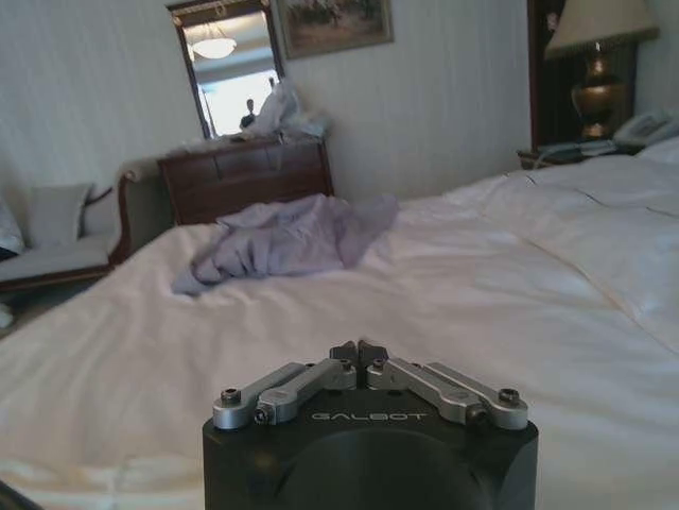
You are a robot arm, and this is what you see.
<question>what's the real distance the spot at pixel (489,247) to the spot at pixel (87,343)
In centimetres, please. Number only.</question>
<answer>76.3</answer>
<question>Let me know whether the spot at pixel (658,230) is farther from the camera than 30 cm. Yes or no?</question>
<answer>Yes.</answer>
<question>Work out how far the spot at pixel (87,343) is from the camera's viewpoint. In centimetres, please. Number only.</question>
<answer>70.3</answer>
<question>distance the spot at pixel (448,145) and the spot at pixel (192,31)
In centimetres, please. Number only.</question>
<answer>206.0</answer>
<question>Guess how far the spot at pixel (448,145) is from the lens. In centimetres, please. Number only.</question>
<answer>322.0</answer>
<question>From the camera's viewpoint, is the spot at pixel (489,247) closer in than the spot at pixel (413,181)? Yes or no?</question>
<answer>Yes.</answer>
